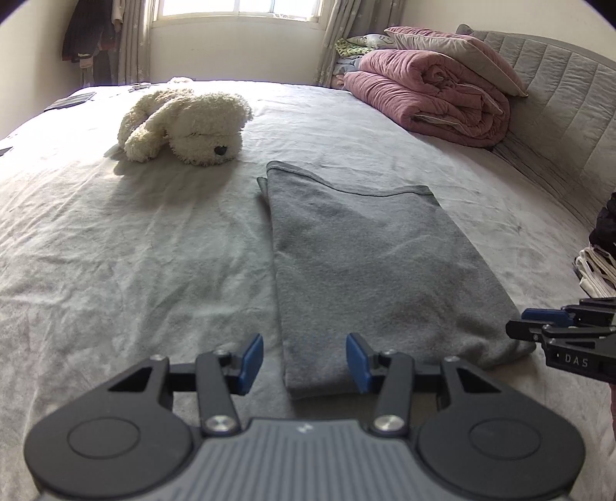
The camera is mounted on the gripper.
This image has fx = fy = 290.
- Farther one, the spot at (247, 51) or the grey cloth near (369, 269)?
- The spot at (247, 51)
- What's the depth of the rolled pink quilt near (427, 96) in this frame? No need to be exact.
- 31 inches
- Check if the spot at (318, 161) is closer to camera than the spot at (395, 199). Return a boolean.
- False
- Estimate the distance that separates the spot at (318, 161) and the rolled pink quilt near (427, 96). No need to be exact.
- 26 inches
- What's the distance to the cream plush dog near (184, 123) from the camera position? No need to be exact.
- 14 inches
